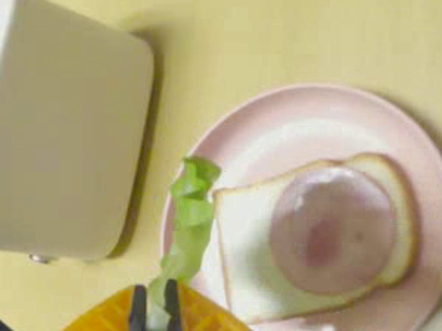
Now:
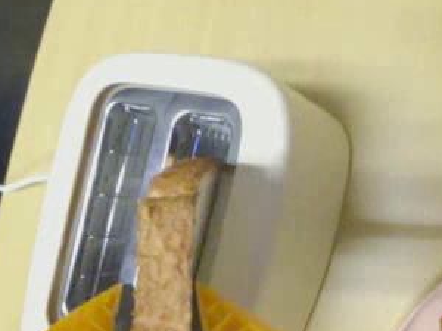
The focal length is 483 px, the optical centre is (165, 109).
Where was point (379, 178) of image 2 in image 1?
[189, 86]
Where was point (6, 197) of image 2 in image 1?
out of view
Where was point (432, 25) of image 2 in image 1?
out of view
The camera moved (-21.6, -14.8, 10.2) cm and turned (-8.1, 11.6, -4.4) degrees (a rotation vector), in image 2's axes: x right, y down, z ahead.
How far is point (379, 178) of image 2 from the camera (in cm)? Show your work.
Same point in image 1: (189, 86)
Lens distortion: too large to triangulate
Depth by eye ≈ 31.1 cm
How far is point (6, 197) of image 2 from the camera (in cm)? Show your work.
Same point in image 1: out of view, so can't triangulate
Depth by eye ≈ 50.2 cm
